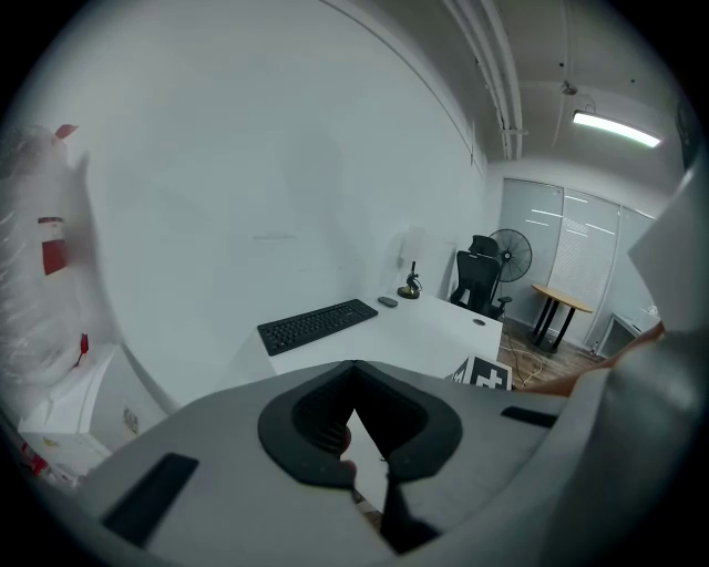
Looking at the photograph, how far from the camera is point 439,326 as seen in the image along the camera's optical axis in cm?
63.6

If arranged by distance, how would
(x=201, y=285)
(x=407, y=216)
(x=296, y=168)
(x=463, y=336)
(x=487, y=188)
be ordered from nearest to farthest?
(x=201, y=285) < (x=296, y=168) < (x=463, y=336) < (x=407, y=216) < (x=487, y=188)

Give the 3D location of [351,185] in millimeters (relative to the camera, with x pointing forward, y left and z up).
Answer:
(576, 6, 359)

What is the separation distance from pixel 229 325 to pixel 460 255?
1927 mm

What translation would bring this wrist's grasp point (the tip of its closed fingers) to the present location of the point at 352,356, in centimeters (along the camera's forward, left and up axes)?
(34.5, 0.9, -16.2)

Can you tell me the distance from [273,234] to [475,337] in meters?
0.821

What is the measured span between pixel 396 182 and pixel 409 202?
0.511 ft

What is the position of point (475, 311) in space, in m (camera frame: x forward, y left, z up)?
(1.468, -1.248, -0.313)

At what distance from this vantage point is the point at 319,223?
542 millimetres

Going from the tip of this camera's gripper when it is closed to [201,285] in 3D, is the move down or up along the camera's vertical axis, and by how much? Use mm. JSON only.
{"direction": "up", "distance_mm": 43}

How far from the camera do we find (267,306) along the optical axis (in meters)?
0.502

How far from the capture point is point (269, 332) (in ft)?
1.554

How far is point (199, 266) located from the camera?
341 millimetres

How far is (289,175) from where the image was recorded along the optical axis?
42.8 centimetres

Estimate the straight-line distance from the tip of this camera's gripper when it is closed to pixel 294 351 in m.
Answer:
0.406

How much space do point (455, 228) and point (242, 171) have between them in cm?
171.7

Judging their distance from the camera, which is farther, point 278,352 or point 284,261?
point 284,261

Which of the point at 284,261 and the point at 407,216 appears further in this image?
the point at 407,216

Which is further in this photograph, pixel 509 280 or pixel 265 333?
pixel 509 280

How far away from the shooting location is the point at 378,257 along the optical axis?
2.608 ft

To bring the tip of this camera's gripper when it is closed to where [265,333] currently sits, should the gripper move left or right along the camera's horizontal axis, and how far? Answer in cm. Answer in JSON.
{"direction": "left", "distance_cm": 27.7}

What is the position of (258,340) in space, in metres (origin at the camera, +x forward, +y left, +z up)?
(0.464, 0.294, -0.185)

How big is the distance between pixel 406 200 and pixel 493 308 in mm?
1497

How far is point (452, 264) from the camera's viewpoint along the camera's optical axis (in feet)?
5.418

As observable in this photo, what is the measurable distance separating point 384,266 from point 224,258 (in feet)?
2.272

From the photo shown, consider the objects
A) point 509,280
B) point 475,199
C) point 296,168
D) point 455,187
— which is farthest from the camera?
point 509,280

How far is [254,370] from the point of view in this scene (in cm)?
43.8
